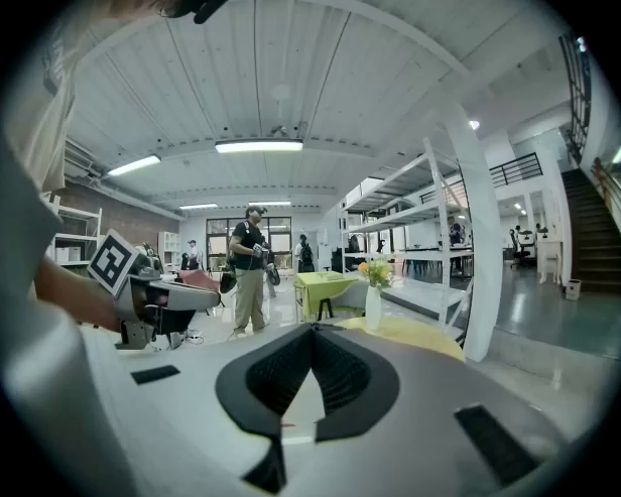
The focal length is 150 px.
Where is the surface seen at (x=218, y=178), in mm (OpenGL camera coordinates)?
(-2165, 1626, -3062)

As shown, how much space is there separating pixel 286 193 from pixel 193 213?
132.17 inches

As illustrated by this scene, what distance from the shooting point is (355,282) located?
4.843 feet

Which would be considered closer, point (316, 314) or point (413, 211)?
point (413, 211)

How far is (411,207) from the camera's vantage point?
5.238ft

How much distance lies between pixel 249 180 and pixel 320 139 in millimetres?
2063

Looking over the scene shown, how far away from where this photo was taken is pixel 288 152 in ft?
8.086

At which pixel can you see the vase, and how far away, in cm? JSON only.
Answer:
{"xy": [373, 306], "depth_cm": 66.4}

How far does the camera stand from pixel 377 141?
2.167 meters

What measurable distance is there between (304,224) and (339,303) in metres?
3.765

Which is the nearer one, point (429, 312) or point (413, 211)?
point (413, 211)

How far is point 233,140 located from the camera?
159.3 centimetres

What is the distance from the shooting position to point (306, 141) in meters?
2.137

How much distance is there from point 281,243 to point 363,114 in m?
3.891

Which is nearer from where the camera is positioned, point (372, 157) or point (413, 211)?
point (413, 211)

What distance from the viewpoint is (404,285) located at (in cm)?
168.2

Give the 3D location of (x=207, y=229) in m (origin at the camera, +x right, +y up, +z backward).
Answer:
(-3.327, 0.608, -4.336)

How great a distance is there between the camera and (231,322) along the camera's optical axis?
225.0 cm
